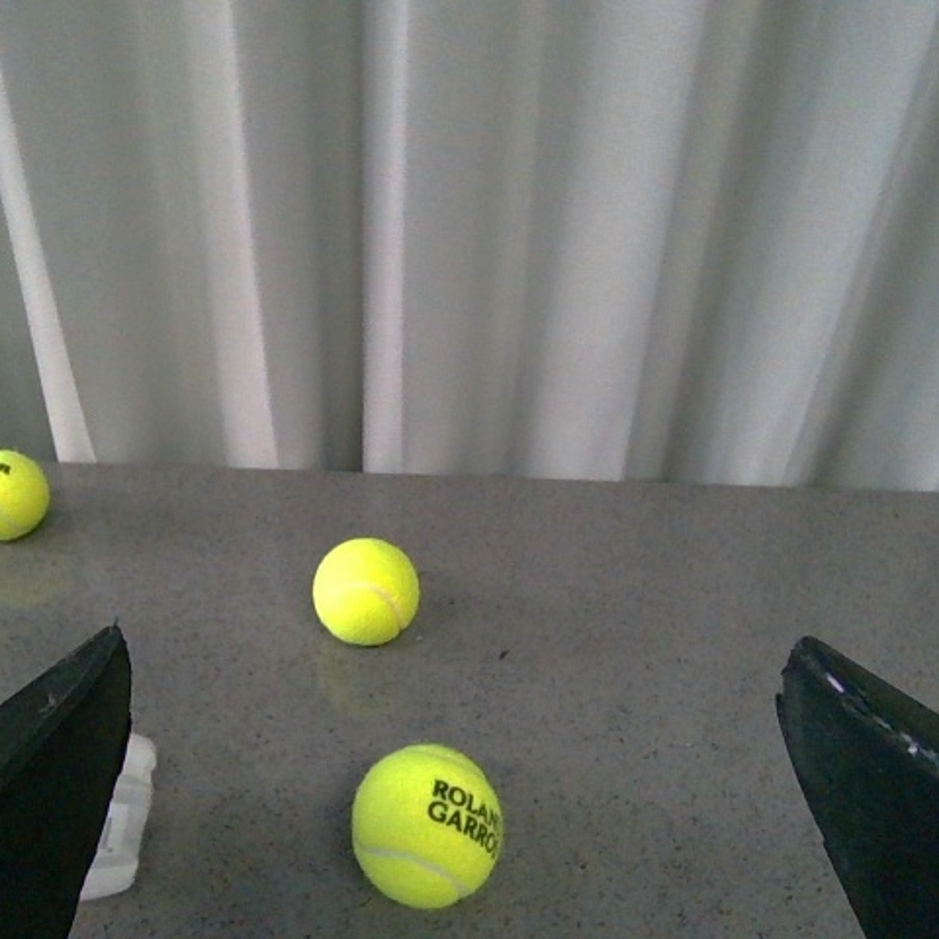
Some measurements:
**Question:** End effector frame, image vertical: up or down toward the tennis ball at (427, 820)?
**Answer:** Down

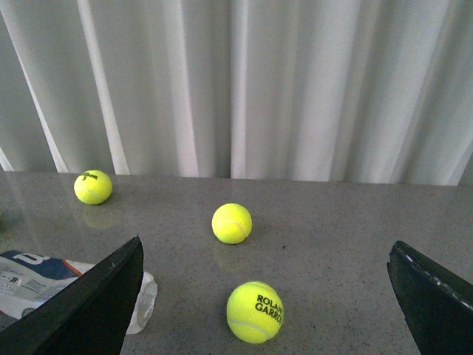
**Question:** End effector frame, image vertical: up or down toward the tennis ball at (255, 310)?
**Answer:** Down

